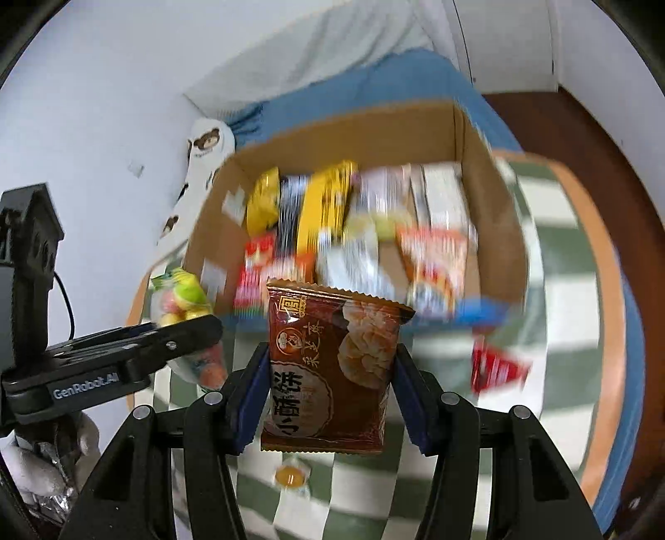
> Not the pixel distance, the real one: how far is the brown biscuit packet at (328, 370) from pixel (262, 465)?
335 millimeters.
> Now determine: the brown biscuit packet at (328, 370) or the red triangular packet at (499, 368), which is farther from the camera?
The red triangular packet.
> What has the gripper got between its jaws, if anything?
It is holding a brown snack packet with Chinese characters on it.
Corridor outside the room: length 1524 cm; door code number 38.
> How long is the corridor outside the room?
The corridor outside the room is 1524 cm long.
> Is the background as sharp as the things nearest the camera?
No, it's blurrier
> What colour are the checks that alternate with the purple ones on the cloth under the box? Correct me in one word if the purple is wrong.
Green
